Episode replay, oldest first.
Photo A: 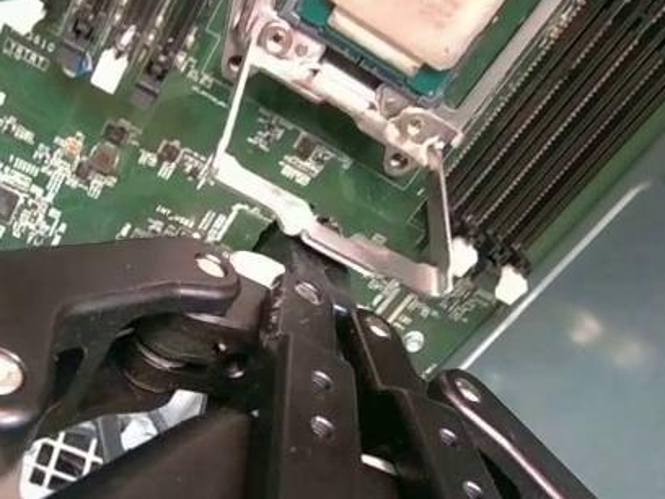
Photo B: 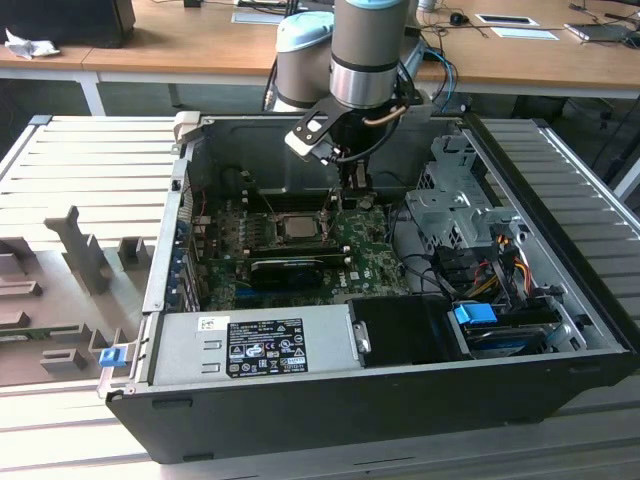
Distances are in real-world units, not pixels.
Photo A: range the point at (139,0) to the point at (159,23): 0.7 cm
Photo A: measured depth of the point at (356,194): 20.5 cm
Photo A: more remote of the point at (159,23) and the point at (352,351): the point at (159,23)
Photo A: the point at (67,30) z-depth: 16.1 cm
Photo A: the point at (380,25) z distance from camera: 17.3 cm
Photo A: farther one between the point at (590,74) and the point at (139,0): the point at (590,74)
